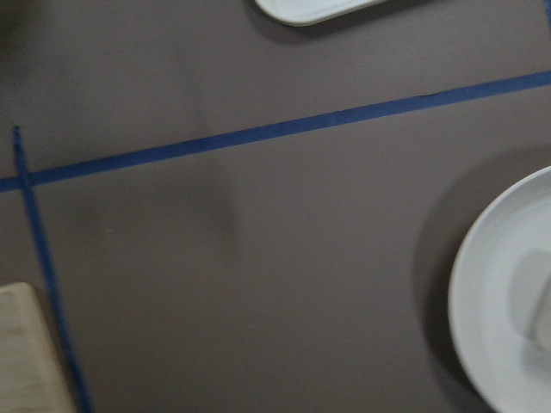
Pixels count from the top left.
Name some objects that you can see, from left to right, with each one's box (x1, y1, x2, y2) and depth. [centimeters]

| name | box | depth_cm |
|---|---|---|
| white object | [0, 283, 77, 413] | 29.7 |
| white object | [449, 167, 551, 413] | 28.3 |

